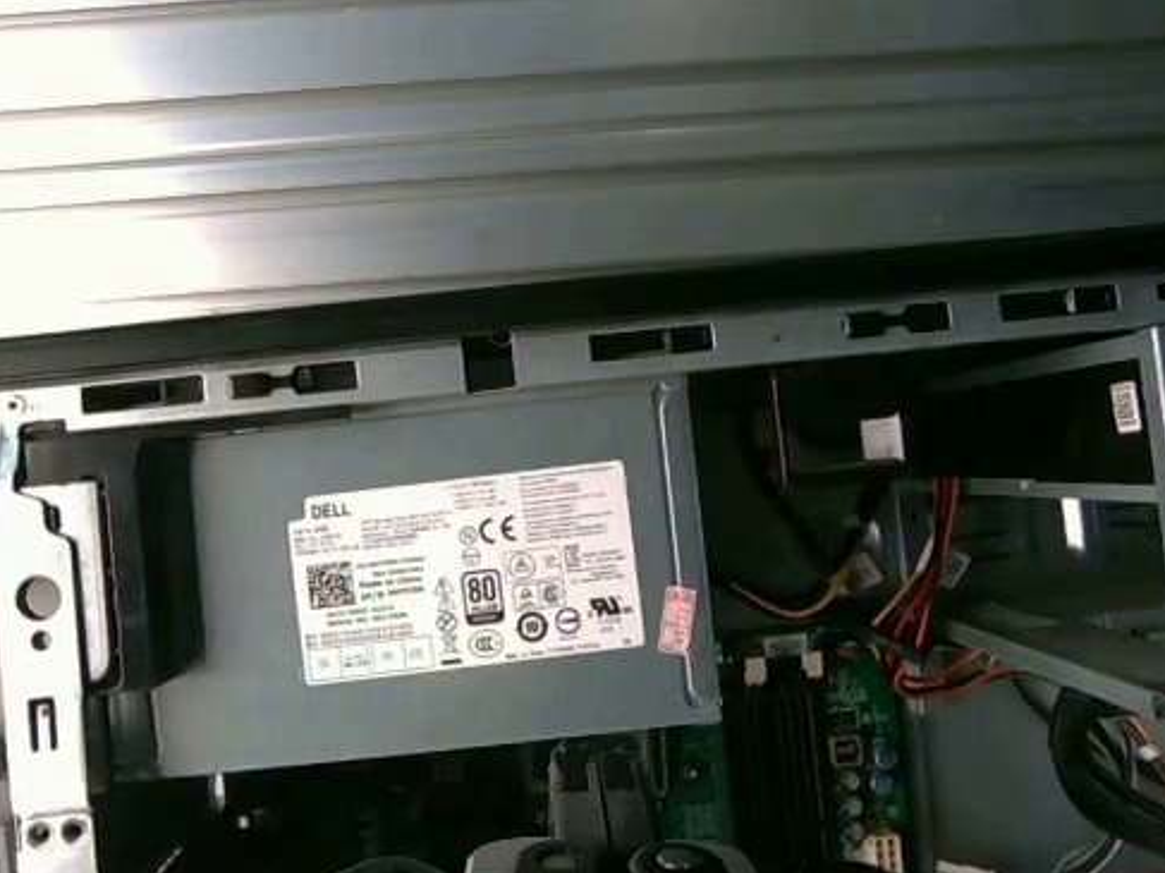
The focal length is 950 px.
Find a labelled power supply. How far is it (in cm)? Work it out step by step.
Location: (410, 589)
Edges: (205, 601), (699, 548)
Span in pixels = sqrt((699 - 205)^2 + (601 - 548)^2) = 497 px
Real span ≈ 11.3 cm
Distance = focal length * real span / span in pixels = 950 * 11.3 / 497 = 21.6 cm
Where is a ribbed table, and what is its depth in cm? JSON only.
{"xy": [532, 82], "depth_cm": 37.7}
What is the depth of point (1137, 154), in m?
0.38
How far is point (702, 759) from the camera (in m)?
0.35
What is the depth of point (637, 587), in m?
0.21
